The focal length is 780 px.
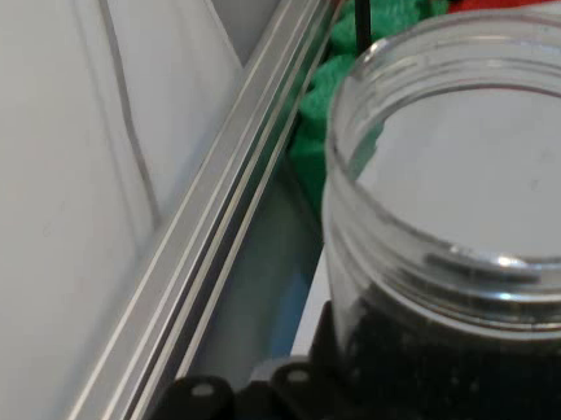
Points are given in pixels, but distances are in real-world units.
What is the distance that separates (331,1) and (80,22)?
422 mm

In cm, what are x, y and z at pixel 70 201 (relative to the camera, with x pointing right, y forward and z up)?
(-17.7, 67.2, 0.7)

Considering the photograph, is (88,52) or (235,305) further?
(235,305)

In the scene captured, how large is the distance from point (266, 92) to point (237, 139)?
8.3 centimetres

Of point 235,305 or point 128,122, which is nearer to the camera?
point 128,122

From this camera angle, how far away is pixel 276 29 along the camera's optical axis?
3.151ft

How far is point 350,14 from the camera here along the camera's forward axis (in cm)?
101.0

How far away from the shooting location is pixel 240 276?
884mm

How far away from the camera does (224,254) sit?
28.64 inches

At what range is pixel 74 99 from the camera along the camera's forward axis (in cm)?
68.7

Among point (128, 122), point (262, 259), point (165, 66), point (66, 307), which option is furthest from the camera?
point (262, 259)

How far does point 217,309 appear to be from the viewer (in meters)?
0.71

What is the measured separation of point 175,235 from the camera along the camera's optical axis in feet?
2.37

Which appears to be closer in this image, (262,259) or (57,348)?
(57,348)

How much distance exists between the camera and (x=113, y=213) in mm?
719

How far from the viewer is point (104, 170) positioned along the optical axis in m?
0.71

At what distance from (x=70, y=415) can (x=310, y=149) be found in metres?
0.41

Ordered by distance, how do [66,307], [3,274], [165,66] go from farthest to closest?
[165,66], [66,307], [3,274]

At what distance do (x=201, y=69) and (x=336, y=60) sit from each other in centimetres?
17.0

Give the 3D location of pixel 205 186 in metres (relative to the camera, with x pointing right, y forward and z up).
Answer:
(-0.073, 0.767, 0.023)

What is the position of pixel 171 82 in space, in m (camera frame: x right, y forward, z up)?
(-0.112, 0.816, 0.132)

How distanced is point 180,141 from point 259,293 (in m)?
0.21

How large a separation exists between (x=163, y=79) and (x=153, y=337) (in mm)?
289
